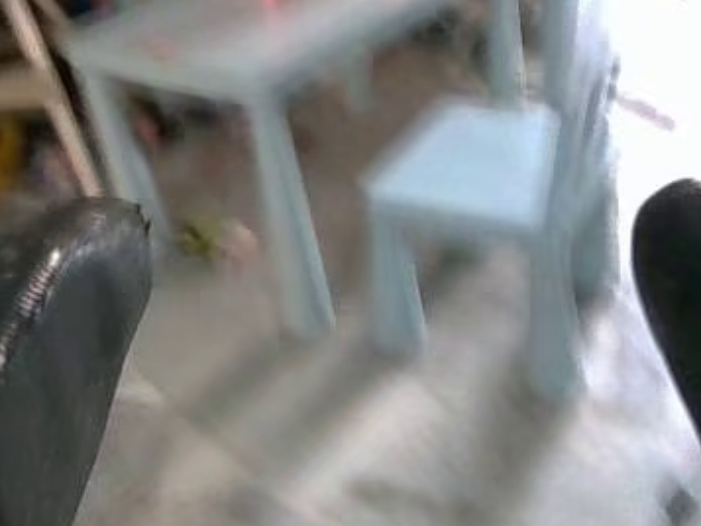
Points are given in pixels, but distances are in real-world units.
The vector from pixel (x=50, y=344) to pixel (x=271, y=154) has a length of one thousand eighty-three millimetres.
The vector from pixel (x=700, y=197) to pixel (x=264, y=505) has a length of one thousand thirty-seven millimetres.
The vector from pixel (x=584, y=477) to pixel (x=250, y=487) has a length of four hundred thirty millimetres.
